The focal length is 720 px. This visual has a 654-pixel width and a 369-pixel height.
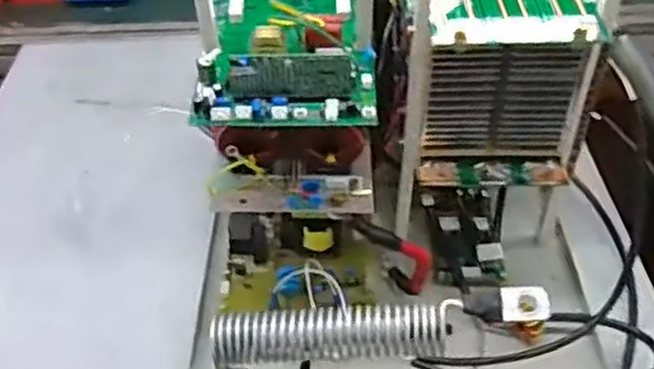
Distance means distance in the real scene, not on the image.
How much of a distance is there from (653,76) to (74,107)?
2.312 feet

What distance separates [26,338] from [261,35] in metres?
0.375

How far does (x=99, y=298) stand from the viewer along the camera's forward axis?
0.693m

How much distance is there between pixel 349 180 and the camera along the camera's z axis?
0.557m

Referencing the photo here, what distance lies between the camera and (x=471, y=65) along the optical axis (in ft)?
1.811

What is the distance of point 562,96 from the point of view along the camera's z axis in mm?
565

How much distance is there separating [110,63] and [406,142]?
47.3 cm

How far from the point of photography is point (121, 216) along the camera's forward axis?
2.405 feet

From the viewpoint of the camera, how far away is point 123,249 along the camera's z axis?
72.0 cm

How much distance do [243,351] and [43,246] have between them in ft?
1.098

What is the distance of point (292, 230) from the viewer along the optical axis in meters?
0.632

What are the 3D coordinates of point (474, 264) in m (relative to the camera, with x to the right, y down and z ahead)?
(0.124, 0.067, 0.646)

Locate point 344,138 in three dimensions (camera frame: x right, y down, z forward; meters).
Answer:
(0.011, -0.036, 0.555)

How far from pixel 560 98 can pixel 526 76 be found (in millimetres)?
33

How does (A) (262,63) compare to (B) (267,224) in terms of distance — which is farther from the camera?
(B) (267,224)

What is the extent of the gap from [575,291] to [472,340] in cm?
10.6

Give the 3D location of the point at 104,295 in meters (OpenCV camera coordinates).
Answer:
(-0.218, 0.108, 0.694)

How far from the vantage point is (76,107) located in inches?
33.44

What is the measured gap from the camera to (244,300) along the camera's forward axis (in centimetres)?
61.2
